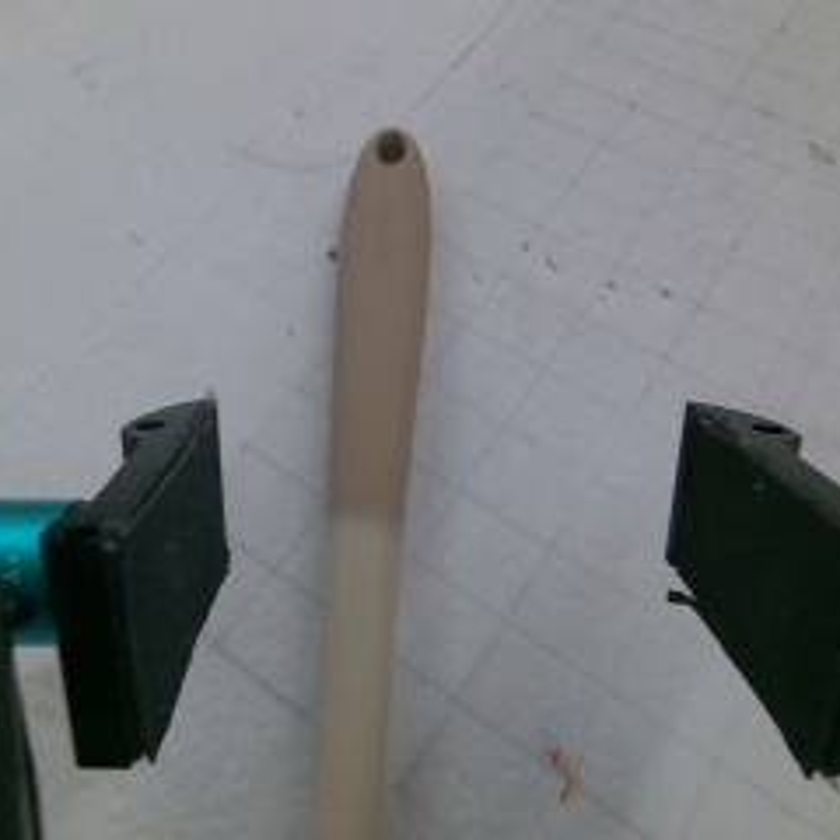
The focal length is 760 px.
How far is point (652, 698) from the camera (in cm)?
15.3
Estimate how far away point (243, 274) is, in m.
0.208
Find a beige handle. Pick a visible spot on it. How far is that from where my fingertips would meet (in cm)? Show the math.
Where the fingertips would meet: at (439, 469), depth ≈ 11.4 cm
Beige handle: at (386, 211), depth ≈ 20.6 cm
Forward = object depth - fingertip depth = 20.6 - 11.4 = 9.2 cm
Right of the fingertips ≈ -0.6 cm
Down from the fingertips ≈ -6.4 cm
Total distance = √(forward² + right² + down²) = √(9.2² + (-0.6)² + (-6.4)²) = 11.2 cm
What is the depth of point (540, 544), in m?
0.169
